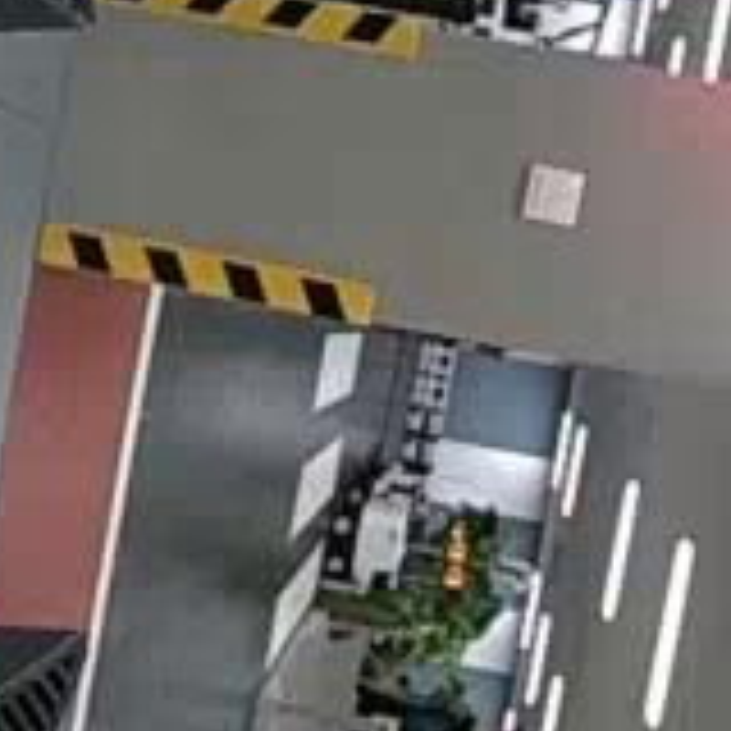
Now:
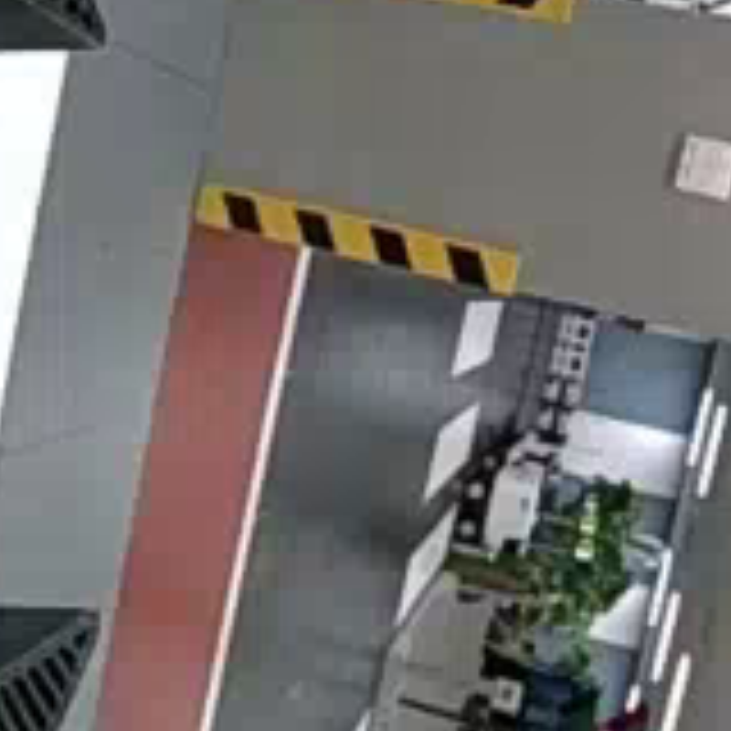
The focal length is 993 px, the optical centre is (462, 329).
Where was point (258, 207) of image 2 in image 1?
[105, 245]
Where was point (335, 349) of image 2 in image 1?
[191, 387]
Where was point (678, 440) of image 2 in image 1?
[541, 464]
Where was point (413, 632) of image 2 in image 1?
[284, 675]
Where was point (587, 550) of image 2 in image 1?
[456, 578]
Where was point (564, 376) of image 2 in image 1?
[426, 406]
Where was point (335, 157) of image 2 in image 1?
[185, 193]
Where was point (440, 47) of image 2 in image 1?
[289, 82]
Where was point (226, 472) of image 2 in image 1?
[80, 521]
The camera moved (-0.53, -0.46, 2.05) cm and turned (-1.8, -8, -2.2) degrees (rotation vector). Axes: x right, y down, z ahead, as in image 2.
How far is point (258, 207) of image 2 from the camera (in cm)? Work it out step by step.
Same point in image 1: (105, 245)
Lens distortion: small
Corrected for the turn = (105, 245) rotated by (1.8, 8, 2.2) degrees = (258, 207)
Parallax in x = 258 - 258 = 0 px, too small to triangulate
Estimated depth ~ 236.7 cm
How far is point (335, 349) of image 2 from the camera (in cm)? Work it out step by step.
Same point in image 1: (191, 387)
Lens distortion: small
Corrected for the turn = (191, 387) rotated by (1.8, 8, 2.2) degrees = (334, 347)
Parallax in y = 347 - 349 = -2 px, too small to triangulate
Estimated depth ~ 405.9 cm
